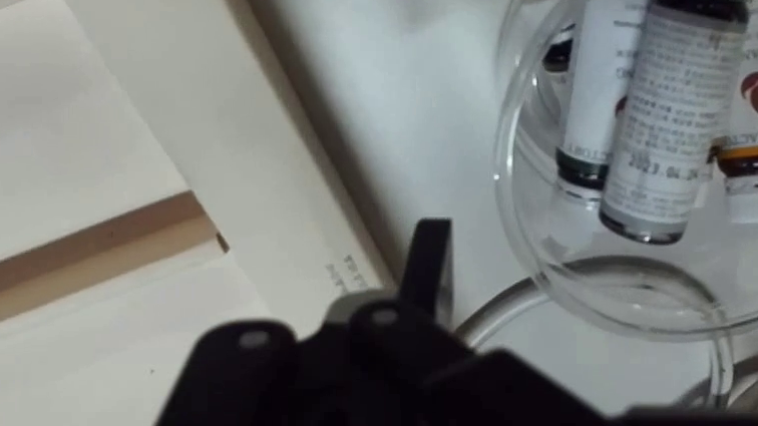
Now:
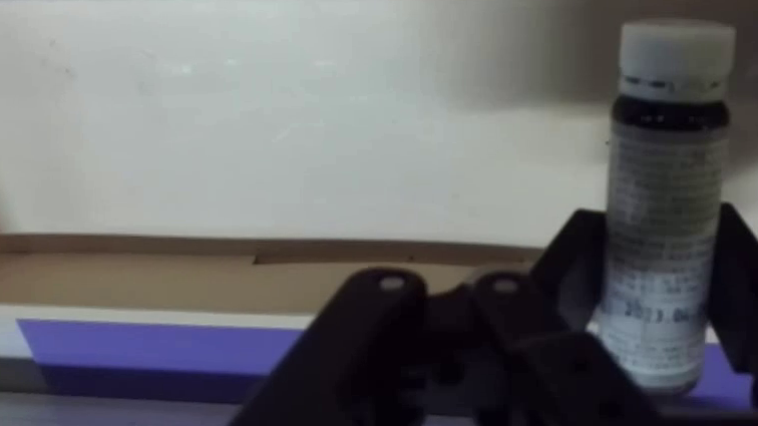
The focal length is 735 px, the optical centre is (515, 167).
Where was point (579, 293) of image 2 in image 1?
on the gripper
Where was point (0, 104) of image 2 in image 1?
out of view
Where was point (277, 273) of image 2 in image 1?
out of view
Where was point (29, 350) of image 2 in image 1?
out of view
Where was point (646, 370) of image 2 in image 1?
on the gripper
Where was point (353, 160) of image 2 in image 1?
out of view
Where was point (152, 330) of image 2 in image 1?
out of view
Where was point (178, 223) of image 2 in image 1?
out of view
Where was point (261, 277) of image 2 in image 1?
out of view
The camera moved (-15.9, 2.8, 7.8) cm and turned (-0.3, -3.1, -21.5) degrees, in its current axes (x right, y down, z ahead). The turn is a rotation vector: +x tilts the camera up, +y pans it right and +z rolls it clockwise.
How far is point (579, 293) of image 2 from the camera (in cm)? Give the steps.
Same point in image 1: it moves with the camera, so can't triangulate
Estimated depth ~ 12.4 cm
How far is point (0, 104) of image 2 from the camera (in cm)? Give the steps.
Same point in image 1: out of view, so can't triangulate
Estimated depth ~ 19.9 cm
